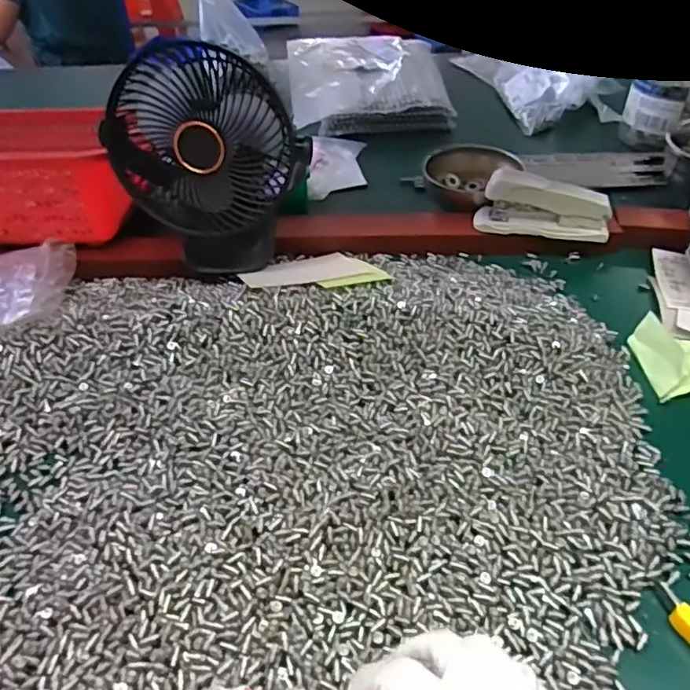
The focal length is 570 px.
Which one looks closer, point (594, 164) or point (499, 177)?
point (499, 177)

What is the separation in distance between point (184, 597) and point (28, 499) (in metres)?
0.14

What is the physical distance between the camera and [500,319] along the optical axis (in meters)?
0.46

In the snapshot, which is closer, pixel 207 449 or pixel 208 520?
pixel 208 520

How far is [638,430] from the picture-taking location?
16.17 inches

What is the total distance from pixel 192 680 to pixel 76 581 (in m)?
0.09

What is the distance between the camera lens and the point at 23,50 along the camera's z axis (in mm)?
2186

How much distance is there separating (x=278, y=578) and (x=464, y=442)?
15.3 cm

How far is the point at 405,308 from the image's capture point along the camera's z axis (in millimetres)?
467

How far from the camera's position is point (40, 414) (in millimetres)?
424

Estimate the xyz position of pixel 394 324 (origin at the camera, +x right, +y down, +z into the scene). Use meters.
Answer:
(0.040, -0.017, 0.463)

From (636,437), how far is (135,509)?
34.5 cm

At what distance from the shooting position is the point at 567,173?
2.276ft

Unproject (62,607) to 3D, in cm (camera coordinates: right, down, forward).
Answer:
(-15.9, 14.7, 32.1)

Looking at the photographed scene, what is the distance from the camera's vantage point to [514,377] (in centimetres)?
44.3

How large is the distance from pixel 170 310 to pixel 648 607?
0.38m

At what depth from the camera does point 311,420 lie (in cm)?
42.4

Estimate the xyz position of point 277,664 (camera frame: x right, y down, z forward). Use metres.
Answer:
(-0.035, 0.166, 0.298)

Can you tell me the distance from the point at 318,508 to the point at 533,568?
0.438 feet

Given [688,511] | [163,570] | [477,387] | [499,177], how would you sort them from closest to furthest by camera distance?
[163,570], [688,511], [477,387], [499,177]

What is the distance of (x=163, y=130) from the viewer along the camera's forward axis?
46.5 cm

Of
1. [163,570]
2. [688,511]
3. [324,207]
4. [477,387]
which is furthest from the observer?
[324,207]

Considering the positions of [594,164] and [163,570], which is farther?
[594,164]
